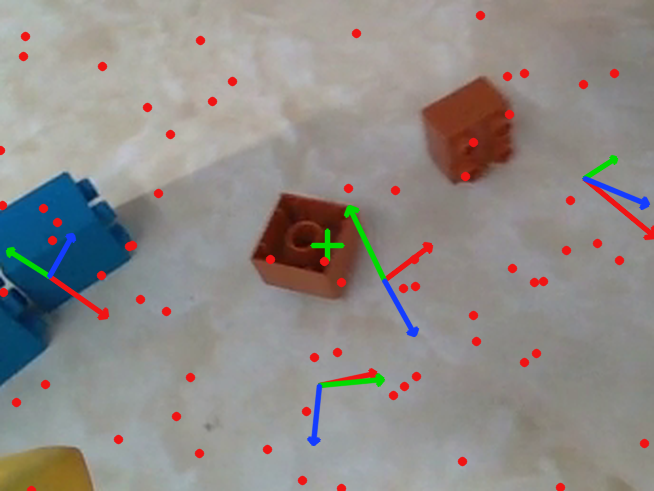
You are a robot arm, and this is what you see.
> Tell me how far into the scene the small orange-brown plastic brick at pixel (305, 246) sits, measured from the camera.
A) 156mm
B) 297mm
B) 297mm
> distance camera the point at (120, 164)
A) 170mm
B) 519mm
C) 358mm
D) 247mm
C) 358mm
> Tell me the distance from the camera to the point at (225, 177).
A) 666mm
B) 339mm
B) 339mm
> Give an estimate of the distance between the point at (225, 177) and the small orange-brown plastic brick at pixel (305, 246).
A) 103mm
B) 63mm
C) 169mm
B) 63mm
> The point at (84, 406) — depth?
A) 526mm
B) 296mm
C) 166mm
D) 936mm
B) 296mm
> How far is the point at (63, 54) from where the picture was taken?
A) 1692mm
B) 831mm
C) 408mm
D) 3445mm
C) 408mm
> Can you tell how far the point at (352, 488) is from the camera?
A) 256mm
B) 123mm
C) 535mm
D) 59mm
A) 256mm
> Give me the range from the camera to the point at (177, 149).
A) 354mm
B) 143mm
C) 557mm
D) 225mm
A) 354mm
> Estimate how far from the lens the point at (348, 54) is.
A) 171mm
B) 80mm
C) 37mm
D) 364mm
D) 364mm
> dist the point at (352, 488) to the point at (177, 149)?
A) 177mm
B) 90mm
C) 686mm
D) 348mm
A) 177mm
